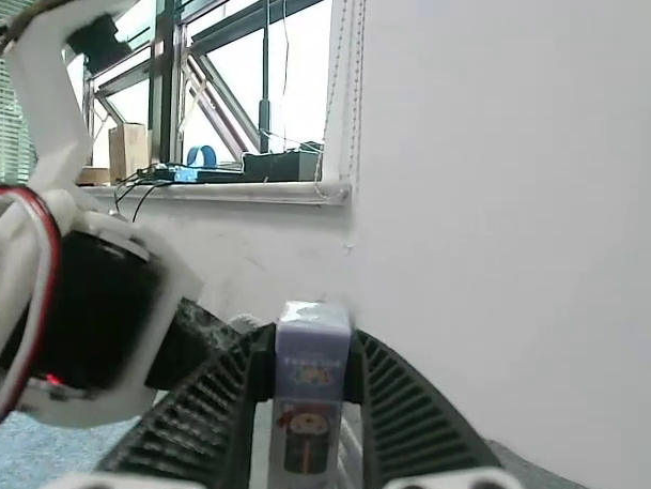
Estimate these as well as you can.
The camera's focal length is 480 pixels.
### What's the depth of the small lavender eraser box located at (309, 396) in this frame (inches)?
Roughly 4.7 in from the viewpoint.

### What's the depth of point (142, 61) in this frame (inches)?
Roughly 70.6 in from the viewpoint.

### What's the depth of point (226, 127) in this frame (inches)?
Roughly 53.4 in from the viewpoint.

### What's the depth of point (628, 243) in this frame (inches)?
Roughly 15.7 in from the viewpoint.

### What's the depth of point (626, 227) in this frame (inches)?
Roughly 15.7 in from the viewpoint.

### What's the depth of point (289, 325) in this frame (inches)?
Roughly 4.6 in from the viewpoint.

